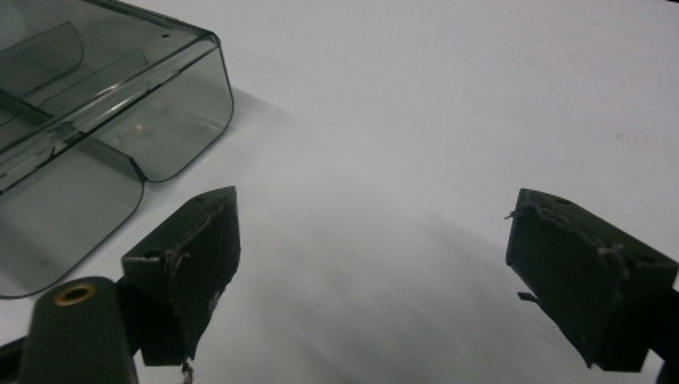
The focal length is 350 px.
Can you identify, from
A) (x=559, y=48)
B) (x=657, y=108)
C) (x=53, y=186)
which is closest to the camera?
(x=53, y=186)

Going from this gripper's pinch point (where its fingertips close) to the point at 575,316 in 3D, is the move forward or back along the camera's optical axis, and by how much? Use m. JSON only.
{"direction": "back", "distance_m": 0.041}

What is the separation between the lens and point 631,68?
0.758 feet

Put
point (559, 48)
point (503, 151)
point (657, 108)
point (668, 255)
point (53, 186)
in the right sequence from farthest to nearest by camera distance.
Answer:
point (559, 48) > point (657, 108) > point (503, 151) > point (668, 255) > point (53, 186)

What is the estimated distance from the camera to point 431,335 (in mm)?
121

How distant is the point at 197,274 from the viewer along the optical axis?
0.233ft

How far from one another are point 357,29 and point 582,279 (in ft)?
0.78

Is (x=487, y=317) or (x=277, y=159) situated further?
(x=277, y=159)

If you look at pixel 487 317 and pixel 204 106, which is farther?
pixel 204 106

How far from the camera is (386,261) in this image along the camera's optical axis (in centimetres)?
13.9

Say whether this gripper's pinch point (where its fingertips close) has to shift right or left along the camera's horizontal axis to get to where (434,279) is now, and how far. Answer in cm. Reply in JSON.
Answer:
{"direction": "right", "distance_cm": 2.8}

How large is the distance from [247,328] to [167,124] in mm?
88

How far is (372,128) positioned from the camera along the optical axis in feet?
0.62

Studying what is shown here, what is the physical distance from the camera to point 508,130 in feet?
0.62

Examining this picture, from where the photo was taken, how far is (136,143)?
0.14 m

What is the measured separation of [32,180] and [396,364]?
5.12 inches

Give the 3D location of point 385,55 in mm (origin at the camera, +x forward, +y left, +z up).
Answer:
(236, -31, 93)

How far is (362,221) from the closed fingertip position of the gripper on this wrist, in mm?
39

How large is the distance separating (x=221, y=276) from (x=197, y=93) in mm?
98

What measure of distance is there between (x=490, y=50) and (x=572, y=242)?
211mm

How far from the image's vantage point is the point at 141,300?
0.06 metres

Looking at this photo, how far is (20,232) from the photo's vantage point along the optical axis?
0.11 metres

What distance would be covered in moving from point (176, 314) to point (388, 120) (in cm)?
15.4

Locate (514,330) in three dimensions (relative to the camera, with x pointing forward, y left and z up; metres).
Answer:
(0.123, -0.062, -0.049)

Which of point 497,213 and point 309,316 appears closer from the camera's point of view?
point 309,316

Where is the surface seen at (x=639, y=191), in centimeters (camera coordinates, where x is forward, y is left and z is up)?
(16.4, -14.3, 0.0)

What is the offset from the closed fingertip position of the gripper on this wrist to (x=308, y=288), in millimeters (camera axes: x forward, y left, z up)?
(19, 20, -30)
